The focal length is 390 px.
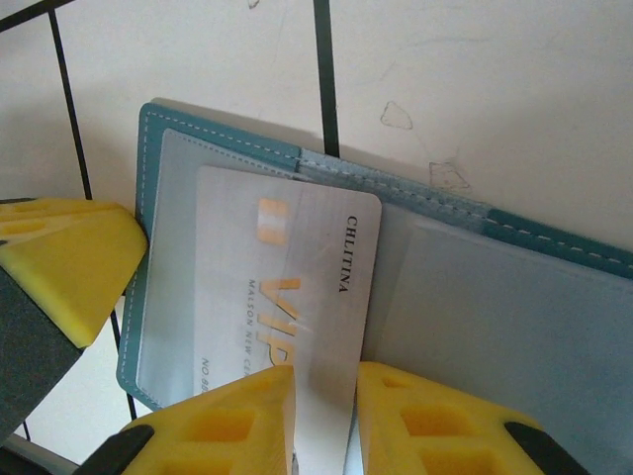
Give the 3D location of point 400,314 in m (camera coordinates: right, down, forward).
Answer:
(0.019, 0.017, 0.090)

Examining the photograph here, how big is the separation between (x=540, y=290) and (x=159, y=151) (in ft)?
0.347

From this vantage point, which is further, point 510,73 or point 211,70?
point 211,70

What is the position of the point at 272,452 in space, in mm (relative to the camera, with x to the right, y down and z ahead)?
(-7, 33, 61)

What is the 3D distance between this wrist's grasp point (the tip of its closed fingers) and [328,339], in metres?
0.011

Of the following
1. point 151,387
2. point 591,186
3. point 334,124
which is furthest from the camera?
point 151,387

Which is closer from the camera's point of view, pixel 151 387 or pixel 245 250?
pixel 245 250

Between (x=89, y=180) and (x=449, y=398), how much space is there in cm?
13.7

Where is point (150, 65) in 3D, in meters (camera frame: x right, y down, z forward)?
(-0.049, -0.052, 0.115)

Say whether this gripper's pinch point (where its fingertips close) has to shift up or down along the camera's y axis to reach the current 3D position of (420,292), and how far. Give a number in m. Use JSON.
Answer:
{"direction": "up", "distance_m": 0.023}

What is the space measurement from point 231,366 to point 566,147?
0.099 metres

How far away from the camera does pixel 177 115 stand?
4.37 inches

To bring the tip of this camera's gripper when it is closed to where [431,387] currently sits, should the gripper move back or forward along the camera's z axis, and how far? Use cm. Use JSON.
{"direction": "back", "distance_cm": 1.7}

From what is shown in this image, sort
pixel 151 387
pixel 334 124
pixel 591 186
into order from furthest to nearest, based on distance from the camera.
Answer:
pixel 151 387
pixel 334 124
pixel 591 186

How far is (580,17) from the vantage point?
2.65 inches

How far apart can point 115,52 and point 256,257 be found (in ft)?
0.264

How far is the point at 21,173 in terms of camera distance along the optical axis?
16.1 cm

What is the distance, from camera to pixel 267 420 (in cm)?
6.6

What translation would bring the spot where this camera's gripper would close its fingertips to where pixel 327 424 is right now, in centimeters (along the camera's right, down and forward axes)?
(0.1, 1.3, 0.8)

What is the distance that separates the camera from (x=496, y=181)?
7.9cm

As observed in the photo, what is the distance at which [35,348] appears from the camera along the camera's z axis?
0.329 ft

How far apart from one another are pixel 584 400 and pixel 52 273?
125 mm

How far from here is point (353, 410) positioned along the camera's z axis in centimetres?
9.8

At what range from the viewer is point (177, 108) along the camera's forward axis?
0.114m

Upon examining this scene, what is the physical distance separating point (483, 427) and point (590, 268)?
0.037 meters

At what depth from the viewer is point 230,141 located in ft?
0.339

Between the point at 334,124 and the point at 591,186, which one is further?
the point at 334,124
